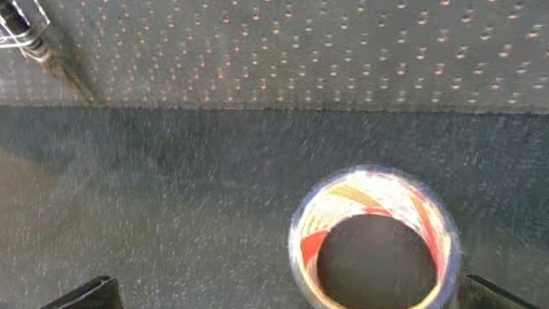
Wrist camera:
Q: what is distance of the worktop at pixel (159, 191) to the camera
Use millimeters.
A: 319 millimeters
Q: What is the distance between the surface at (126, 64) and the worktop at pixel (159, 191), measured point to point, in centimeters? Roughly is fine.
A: 13 centimeters
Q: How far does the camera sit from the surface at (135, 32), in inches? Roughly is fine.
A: 12 inches
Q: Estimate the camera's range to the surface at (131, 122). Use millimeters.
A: 387 millimeters
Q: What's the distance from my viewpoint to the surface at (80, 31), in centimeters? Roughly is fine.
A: 34 centimeters
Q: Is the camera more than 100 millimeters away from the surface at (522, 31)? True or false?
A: true
